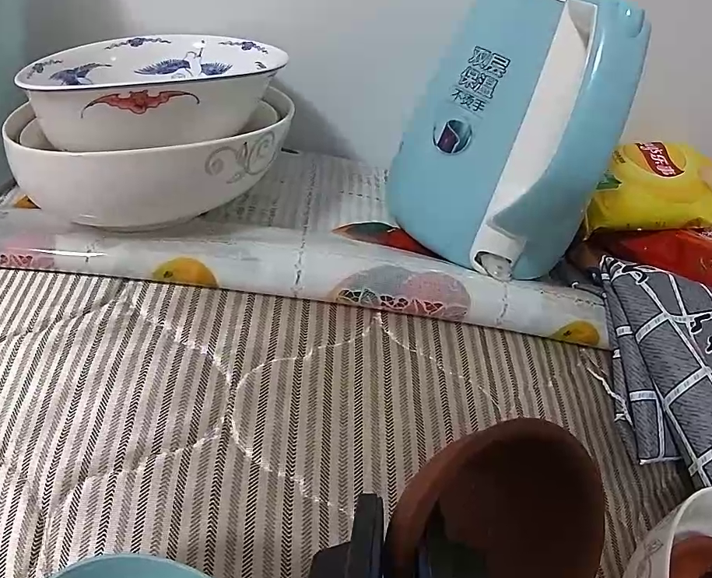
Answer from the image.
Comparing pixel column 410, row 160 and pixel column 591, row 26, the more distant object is pixel column 410, row 160.
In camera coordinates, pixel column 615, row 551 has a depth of 20.0 centimetres.
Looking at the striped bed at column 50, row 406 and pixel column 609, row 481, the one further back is pixel column 609, row 481.
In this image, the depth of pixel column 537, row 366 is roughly 28.6 centimetres.
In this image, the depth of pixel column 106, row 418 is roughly 20.1 centimetres.
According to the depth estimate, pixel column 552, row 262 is 33.7 centimetres from the camera.
